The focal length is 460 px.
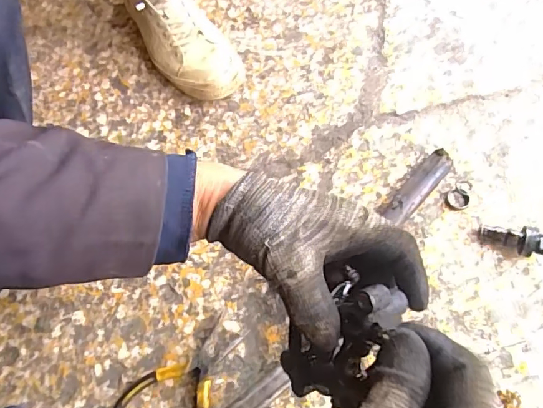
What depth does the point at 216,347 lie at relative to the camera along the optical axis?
0.523 meters

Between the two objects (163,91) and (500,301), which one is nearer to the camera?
(500,301)

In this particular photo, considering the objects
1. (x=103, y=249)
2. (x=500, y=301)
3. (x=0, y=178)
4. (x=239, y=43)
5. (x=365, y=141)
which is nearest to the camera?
(x=0, y=178)

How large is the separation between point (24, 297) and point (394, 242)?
0.470 meters

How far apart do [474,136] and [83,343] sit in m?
0.545

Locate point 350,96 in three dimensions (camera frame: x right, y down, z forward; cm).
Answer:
(10.9, -14.9, 62.5)

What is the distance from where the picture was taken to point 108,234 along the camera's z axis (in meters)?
0.272

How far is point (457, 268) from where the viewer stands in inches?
20.87

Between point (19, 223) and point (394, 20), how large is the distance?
591 mm

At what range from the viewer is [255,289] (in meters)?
0.541

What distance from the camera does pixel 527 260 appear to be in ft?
1.722

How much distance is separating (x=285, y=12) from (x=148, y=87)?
0.233 meters

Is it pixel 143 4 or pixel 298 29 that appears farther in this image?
pixel 298 29

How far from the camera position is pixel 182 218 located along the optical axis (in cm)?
27.8

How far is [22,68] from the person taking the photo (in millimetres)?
374

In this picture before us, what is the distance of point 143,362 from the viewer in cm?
52.4

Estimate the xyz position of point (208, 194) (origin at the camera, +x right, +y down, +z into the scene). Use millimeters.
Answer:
(-38, -6, 281)

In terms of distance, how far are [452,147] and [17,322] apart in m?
0.574

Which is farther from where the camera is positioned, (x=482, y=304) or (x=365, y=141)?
(x=365, y=141)

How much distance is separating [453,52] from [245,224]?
0.511 meters

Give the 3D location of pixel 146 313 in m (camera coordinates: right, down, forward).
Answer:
(-0.144, 0.127, 0.541)

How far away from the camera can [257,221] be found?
0.887ft

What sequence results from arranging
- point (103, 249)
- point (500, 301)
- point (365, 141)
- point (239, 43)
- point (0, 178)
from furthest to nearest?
point (239, 43)
point (365, 141)
point (500, 301)
point (103, 249)
point (0, 178)
